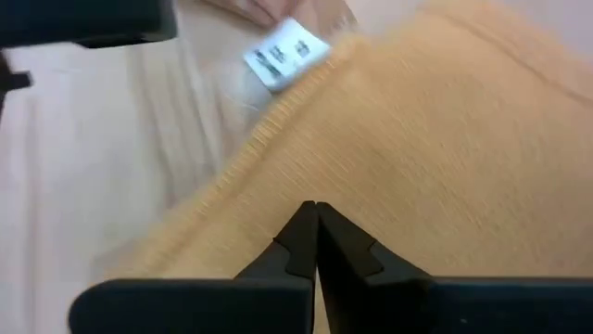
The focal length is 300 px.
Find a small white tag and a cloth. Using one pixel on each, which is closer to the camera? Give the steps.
Small white tag: at (291, 50), depth ≈ 16.1 cm
Cloth: at (429, 134), depth ≈ 13.0 cm
Depths: 13.0 < 16.1
Closer: cloth
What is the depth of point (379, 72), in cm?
14.5
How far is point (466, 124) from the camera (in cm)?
12.7
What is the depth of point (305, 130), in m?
0.145
